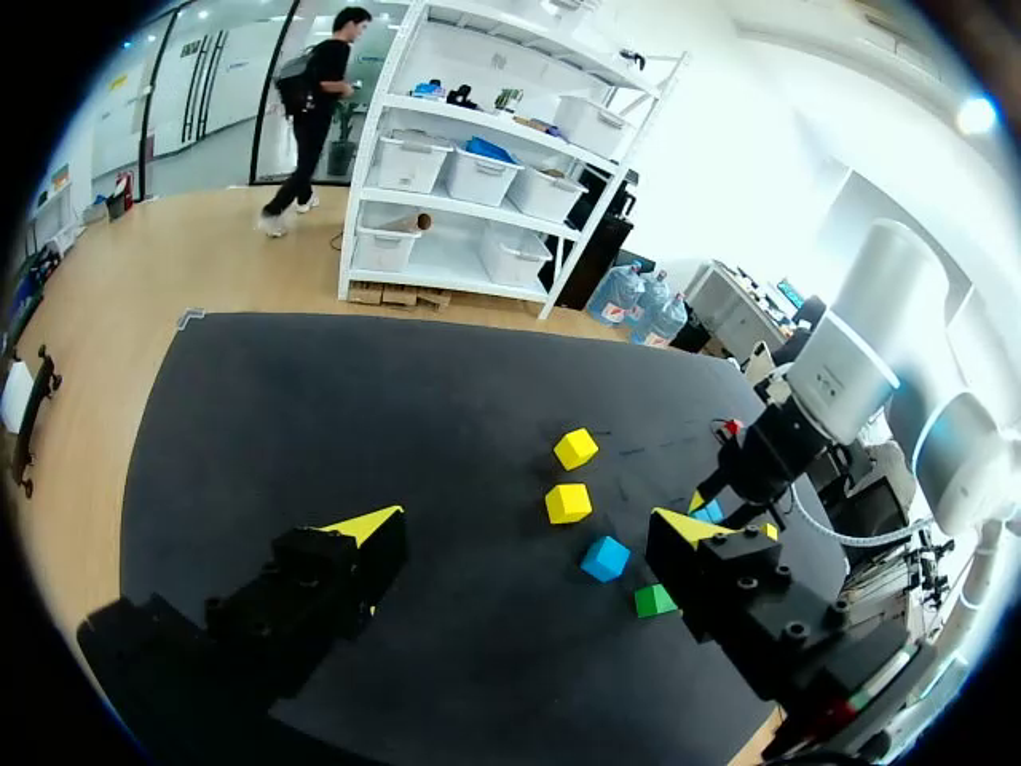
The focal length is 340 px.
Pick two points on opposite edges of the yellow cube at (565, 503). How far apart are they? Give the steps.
Real size ~ 4.1 cm
Opposite edges: (546, 503), (589, 503)
Size in the image = 589 - 546 = 43 px
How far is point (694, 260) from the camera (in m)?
2.334
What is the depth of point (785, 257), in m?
2.293
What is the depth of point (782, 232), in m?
2.144
